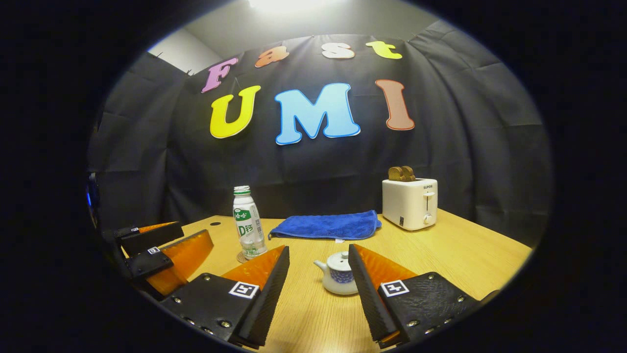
Depth comparison between the spot at (345, 111) and the toaster seen at (410, 203): which is farther? -> spot at (345, 111)
what is distance of the spot at (329, 132) to the camera
Answer in centimeters. -> 67.6
What's the depth to the spot at (277, 117), in centimeters? -> 69.4
Give me the direct distance from the toaster seen at (410, 203) to the spot at (329, 132). Answer in centimeters. -> 47.8
What's the camera depth reading for the spot at (446, 146), in centimeters? -> 56.2
